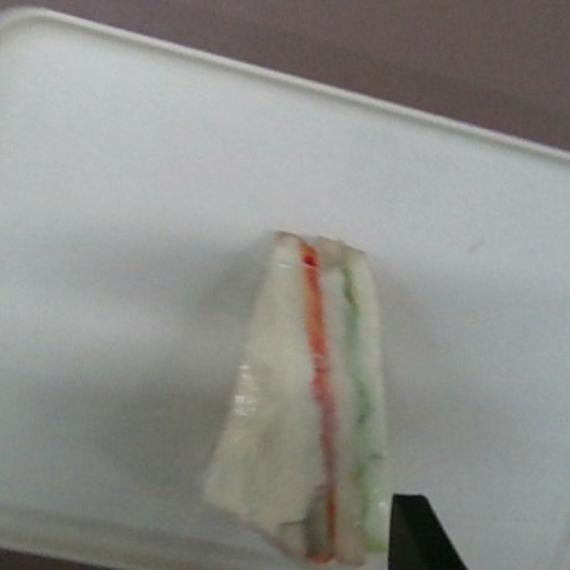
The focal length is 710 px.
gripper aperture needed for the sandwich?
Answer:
78 millimeters
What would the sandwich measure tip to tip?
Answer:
156 millimeters
